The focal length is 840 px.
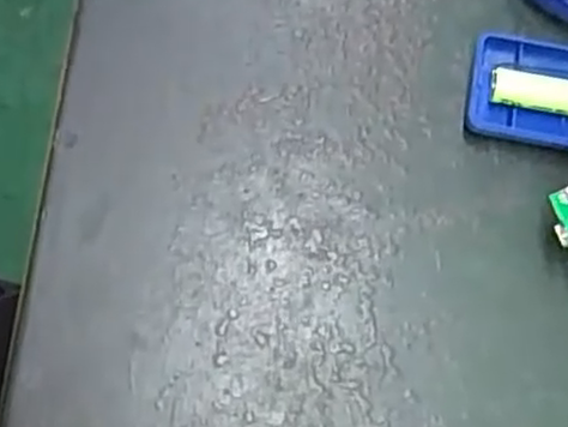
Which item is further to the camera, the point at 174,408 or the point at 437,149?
the point at 437,149

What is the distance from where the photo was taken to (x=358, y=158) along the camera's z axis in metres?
0.342

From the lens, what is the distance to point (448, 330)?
1.058 ft

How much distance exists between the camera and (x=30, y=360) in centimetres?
31.7

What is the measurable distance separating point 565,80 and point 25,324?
233 mm

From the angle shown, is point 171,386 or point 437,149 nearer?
point 171,386

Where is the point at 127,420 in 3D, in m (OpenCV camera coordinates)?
(-0.056, 0.074, 0.309)

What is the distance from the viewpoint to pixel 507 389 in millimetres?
316

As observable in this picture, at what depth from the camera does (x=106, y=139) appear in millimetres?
342

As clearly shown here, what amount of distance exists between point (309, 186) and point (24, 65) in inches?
36.71

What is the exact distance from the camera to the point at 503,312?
0.326 meters

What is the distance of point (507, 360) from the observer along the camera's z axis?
1.049 ft

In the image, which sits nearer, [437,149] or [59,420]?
[59,420]

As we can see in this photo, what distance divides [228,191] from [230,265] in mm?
30

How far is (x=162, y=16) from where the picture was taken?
1.178 ft

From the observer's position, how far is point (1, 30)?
3.883 feet

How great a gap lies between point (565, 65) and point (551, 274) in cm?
8.7

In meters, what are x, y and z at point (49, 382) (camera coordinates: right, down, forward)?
(-0.086, 0.062, 0.314)

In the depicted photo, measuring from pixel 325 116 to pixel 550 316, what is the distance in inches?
4.63

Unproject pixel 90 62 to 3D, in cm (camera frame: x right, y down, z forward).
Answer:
(-8.1, -6.3, 35.0)

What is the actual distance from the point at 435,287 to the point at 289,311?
0.187 ft
